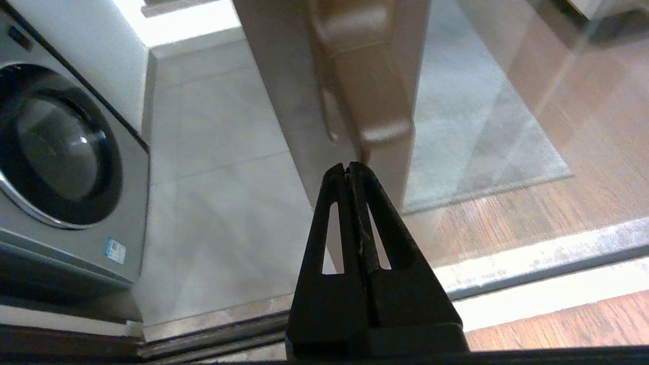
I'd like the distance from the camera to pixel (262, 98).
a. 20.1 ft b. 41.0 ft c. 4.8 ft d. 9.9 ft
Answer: c.
